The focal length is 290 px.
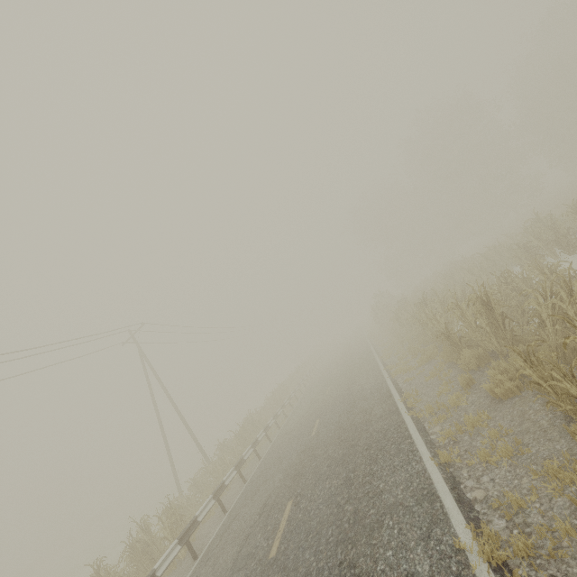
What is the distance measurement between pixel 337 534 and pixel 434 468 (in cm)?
206

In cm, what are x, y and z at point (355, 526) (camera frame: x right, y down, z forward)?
(115, 410, 496)

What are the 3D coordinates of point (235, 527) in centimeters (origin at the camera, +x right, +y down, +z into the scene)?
(-153, 696, 839)

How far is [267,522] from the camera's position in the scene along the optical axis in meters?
7.24

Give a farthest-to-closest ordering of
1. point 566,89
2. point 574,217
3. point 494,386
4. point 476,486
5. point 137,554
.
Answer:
point 566,89 > point 574,217 > point 137,554 > point 494,386 > point 476,486

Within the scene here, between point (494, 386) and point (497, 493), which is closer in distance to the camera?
point (497, 493)

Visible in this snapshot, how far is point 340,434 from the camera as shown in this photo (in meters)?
9.52

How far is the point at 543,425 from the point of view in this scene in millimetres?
4586

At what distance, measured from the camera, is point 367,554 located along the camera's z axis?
4254 mm

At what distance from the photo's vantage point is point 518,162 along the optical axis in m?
31.7

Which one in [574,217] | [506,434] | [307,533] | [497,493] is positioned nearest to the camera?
[497,493]

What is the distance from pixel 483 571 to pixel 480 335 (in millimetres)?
6005

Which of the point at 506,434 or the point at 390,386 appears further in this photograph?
the point at 390,386

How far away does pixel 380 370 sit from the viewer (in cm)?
1404

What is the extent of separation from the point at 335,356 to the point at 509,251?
22.5 meters
